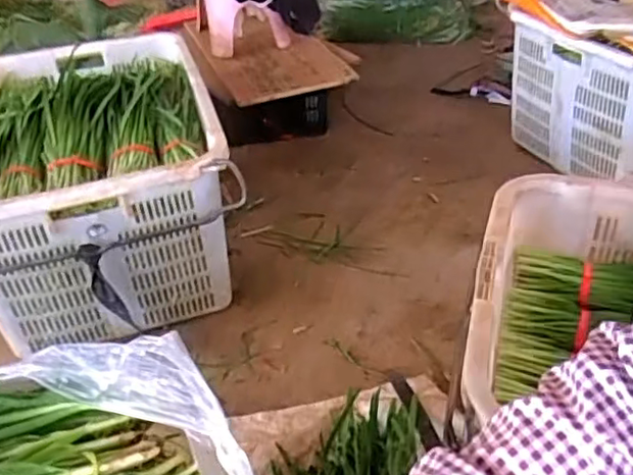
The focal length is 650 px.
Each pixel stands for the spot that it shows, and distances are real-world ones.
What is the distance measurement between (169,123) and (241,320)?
0.39 metres

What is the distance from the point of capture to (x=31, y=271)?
1067mm

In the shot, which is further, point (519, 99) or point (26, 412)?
point (519, 99)

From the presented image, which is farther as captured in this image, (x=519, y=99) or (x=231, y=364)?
(x=519, y=99)

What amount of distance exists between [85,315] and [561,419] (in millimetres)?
943

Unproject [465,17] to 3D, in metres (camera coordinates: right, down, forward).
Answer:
(0.569, -0.843, 2.443)

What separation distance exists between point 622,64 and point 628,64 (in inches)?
0.54

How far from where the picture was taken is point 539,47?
1.52 metres

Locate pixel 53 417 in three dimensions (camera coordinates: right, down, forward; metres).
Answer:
(-0.225, 0.154, 0.575)

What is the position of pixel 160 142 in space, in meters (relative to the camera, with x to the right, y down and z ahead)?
(-0.274, -0.169, 1.152)

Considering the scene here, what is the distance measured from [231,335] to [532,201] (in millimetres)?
601

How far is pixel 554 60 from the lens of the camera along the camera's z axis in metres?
1.43

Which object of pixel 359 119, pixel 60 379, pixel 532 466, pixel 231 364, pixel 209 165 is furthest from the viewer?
pixel 359 119

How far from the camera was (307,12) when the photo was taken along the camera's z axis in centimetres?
179.8

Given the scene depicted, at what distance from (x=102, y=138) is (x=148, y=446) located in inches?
30.18

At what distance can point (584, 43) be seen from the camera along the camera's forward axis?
1322mm

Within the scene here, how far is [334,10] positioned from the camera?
2.39 metres

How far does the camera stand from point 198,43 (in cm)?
197.5

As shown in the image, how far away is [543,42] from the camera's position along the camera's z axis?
1.48 m

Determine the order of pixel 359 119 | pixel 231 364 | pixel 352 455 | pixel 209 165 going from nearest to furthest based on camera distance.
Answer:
1. pixel 352 455
2. pixel 209 165
3. pixel 231 364
4. pixel 359 119

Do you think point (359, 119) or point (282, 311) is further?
point (359, 119)

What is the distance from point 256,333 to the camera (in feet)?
3.98

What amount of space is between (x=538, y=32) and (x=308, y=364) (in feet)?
3.08
